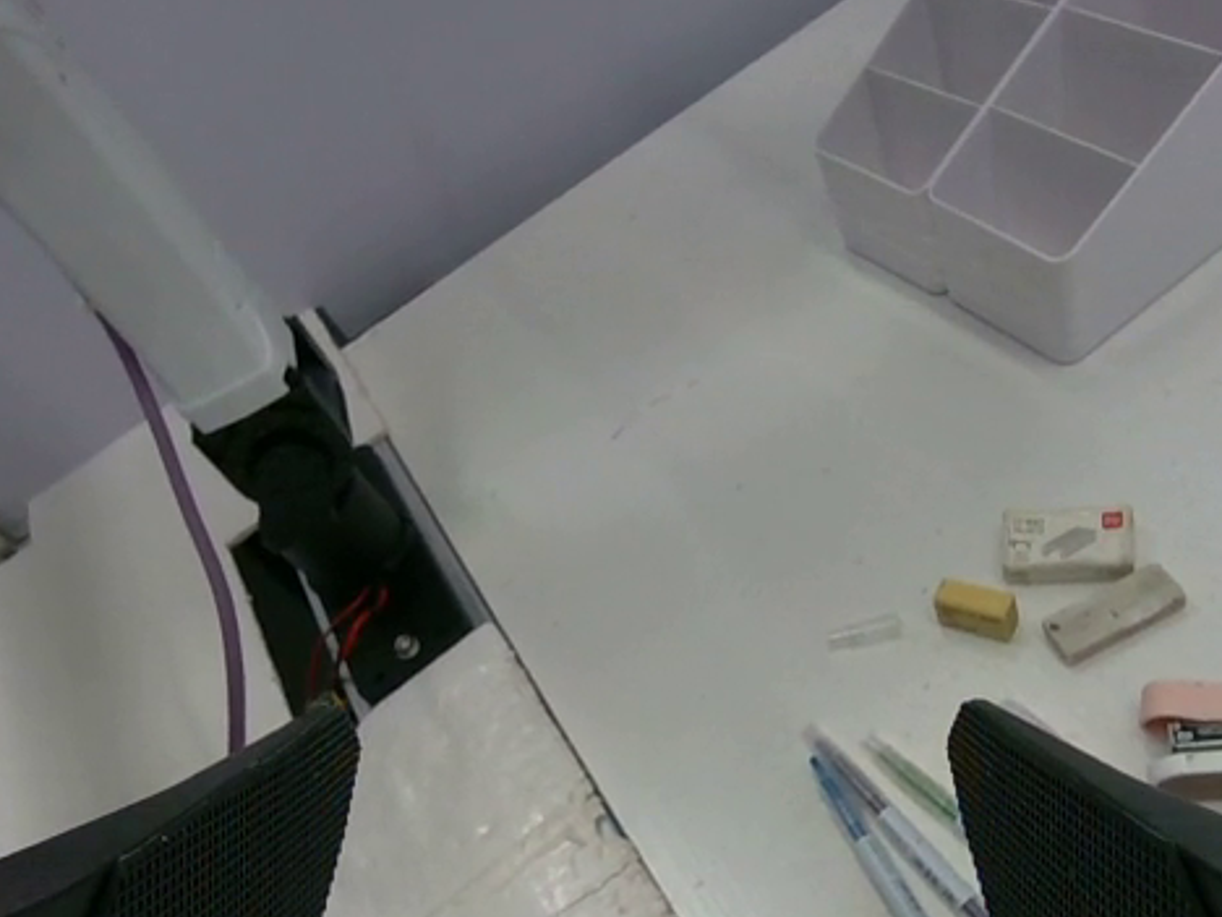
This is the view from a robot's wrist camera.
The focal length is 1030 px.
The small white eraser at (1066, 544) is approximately 0.032 meters in width.
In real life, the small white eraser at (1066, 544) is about 0.054 meters long.
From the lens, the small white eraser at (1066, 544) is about 0.440 meters away.
